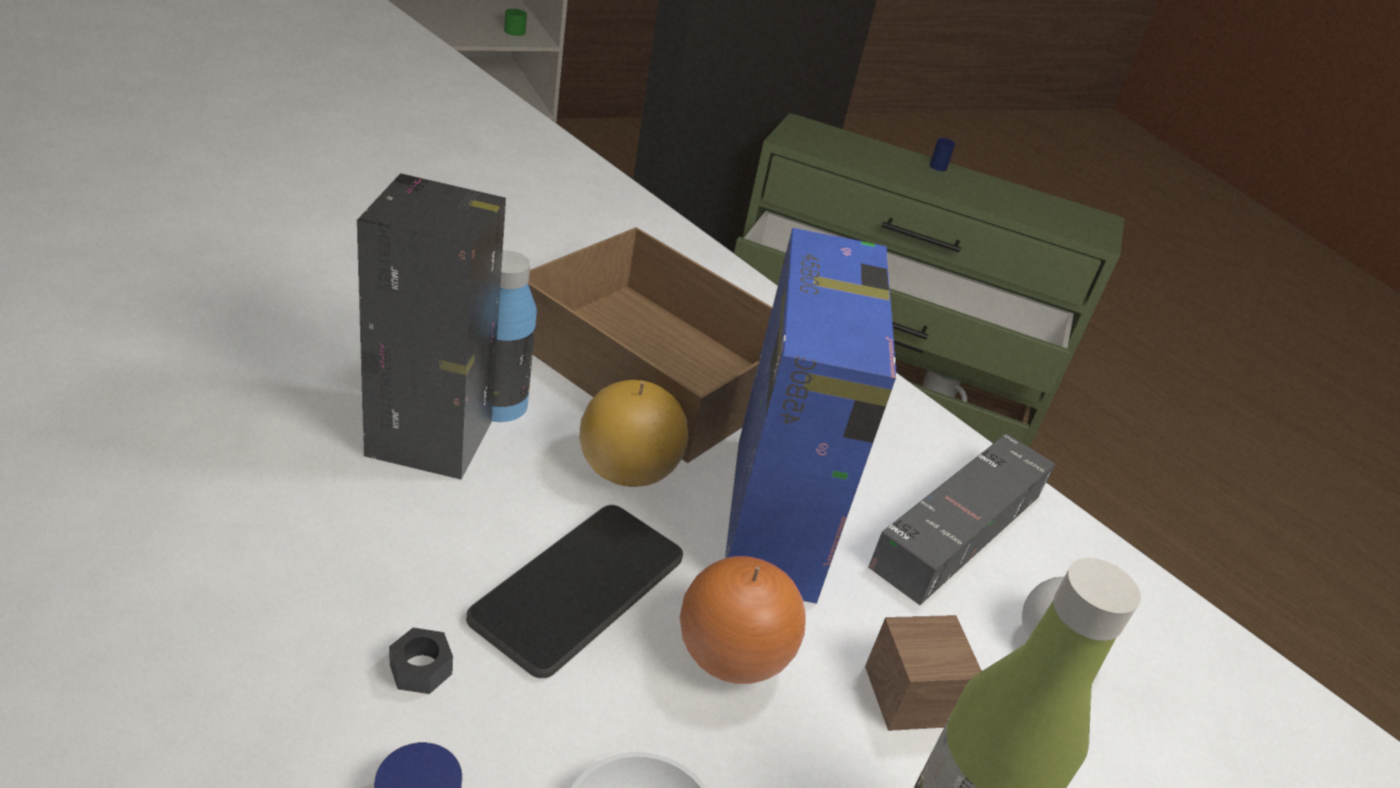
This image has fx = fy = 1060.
How far off is the cube @ (920,670) from whoever took this picture? A rough figure will do. Answer: 62 centimetres
What's the range from the camera to the nut @ (420,647)? A rough figure will do. Answer: 62 centimetres
I want to know how far the spot at pixel (178,162) is from the nut @ (420,647). A rough figure will do. Answer: 65 centimetres
What's the 3D distance the spot at pixel (742,465) to the cube @ (920,670)? A rough figure will do. Answer: 19 centimetres
distance camera the spot at pixel (661,396)
A rough figure will do. Answer: 75 centimetres
What's the z-distance of the phone @ (573,590) from the camera? A rough figure will do. Answer: 68 centimetres
Which is nearer to us in this shot, the bin @ (655,324) or the spot at pixel (1113,95)? Answer: the bin @ (655,324)
